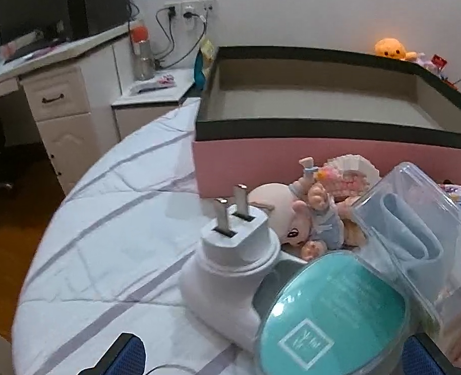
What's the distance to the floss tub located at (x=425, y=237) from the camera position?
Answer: About 9.2 cm.
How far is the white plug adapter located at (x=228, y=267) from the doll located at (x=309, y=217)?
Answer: About 6.8 cm.
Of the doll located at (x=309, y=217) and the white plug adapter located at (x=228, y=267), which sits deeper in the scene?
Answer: The doll.
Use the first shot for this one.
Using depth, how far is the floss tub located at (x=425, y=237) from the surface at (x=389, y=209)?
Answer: About 1.8 cm.
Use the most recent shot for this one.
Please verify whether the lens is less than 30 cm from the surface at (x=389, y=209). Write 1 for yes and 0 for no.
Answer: 1
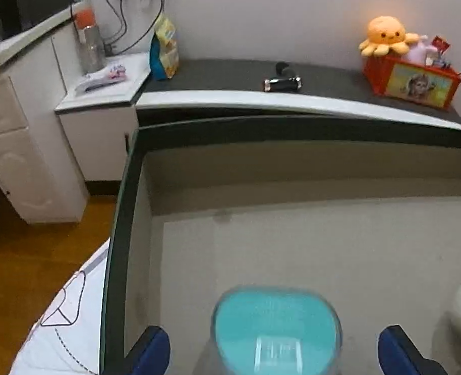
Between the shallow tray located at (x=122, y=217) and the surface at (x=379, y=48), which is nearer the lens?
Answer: The shallow tray located at (x=122, y=217).
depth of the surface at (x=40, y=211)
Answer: About 108.3 cm.
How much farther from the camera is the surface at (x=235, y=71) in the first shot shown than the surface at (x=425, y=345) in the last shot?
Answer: 25.5 cm.
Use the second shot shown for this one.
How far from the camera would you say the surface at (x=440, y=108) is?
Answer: About 96.7 cm.
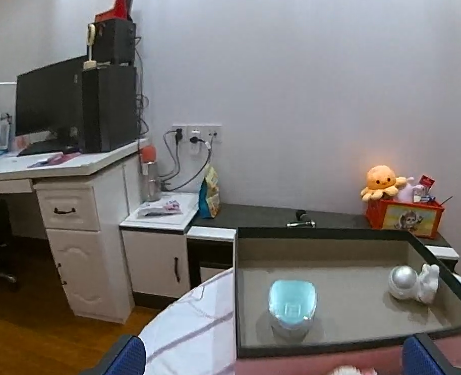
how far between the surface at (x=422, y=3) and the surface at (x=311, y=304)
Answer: About 154.1 cm.
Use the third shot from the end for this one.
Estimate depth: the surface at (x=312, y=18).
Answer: About 119.9 cm.
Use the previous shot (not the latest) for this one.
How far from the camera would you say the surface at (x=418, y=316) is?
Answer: About 14.6 cm.
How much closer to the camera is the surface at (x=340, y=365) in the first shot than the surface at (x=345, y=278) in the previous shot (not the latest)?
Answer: 7.2 cm.
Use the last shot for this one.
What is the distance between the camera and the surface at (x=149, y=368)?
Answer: About 26.0 cm.
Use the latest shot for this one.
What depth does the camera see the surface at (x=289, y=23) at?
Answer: About 126.7 cm.
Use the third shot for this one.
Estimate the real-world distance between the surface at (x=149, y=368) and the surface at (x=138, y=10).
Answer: About 158.9 cm.
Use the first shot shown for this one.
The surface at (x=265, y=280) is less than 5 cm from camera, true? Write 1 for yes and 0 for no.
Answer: 0
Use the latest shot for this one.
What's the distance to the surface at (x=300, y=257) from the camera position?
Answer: About 44.8 cm.
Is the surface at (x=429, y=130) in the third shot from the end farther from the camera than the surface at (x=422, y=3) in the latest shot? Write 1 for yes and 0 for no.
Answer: 0
